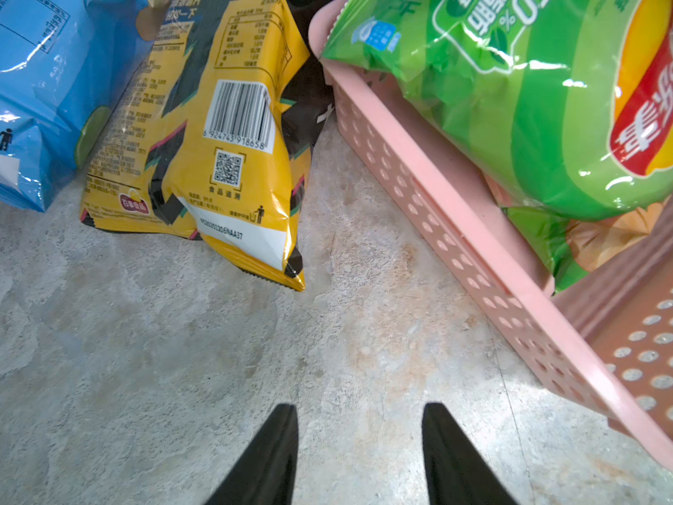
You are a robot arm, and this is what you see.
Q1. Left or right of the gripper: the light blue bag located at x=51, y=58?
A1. Left.

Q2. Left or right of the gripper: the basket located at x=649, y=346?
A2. Right.

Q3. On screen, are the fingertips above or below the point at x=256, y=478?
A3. Above.

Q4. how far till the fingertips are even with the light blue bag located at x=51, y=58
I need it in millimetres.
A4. 128mm.

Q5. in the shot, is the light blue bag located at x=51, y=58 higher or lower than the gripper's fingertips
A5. Higher.

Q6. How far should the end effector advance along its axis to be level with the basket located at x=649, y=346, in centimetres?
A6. 6.7cm.

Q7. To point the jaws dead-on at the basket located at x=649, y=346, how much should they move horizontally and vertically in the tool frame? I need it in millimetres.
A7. 174mm right / 33mm down.

